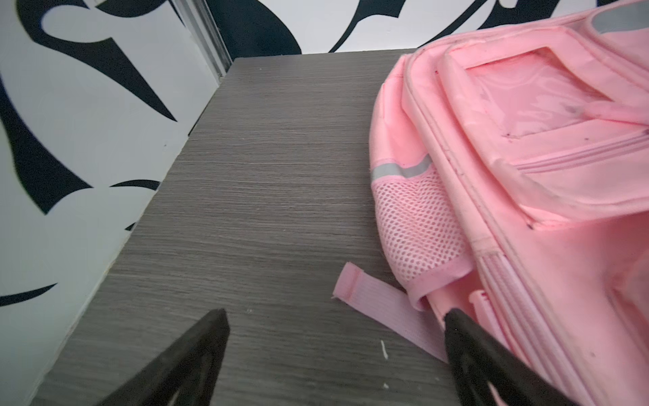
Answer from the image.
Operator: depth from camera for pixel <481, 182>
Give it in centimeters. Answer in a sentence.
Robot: Looking through the camera, pixel <481, 182> is about 13.0 cm away.
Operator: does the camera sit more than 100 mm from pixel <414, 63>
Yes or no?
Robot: Yes
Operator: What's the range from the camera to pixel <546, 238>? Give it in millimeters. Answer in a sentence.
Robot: The distance between the lens and pixel <546, 238> is 112 mm.
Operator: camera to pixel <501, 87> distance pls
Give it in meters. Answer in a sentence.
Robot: Pixel <501, 87> sits 0.173 m from the camera.
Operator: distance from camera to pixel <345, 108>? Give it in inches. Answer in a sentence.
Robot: In camera coordinates, pixel <345, 108> has a depth of 11.7 in.
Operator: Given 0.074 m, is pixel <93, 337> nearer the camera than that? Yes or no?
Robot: No
